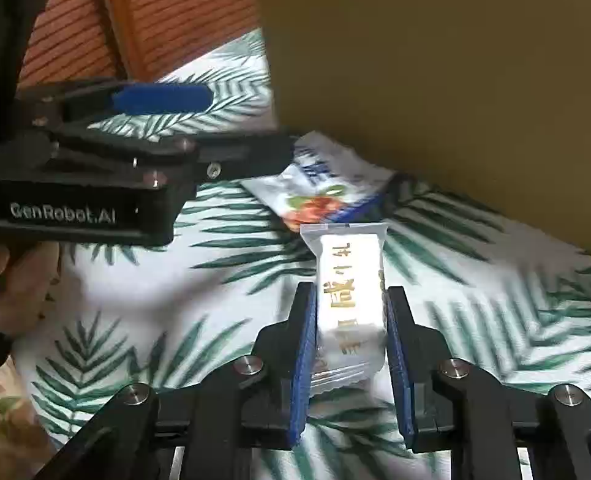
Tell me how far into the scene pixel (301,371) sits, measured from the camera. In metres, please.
0.085
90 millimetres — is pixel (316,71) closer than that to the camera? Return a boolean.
False
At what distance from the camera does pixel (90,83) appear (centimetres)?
17.7
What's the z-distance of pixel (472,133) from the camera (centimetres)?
15.6
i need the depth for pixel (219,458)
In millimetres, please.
58
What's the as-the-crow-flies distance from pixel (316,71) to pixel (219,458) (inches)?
7.6
